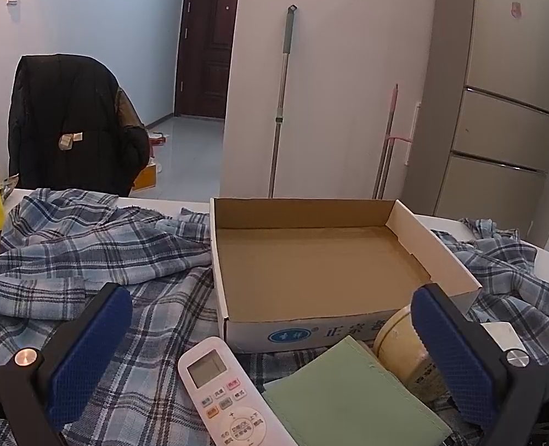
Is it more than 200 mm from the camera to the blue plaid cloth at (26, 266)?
yes
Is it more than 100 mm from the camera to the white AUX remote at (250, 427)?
yes
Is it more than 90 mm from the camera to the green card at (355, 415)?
yes
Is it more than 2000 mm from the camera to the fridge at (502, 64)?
no
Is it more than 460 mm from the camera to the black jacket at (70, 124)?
yes
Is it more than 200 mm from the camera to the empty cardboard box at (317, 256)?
yes
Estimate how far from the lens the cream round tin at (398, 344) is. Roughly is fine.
199 mm from the camera.
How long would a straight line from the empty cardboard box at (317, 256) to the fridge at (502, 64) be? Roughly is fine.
About 1134 mm, straight-line.
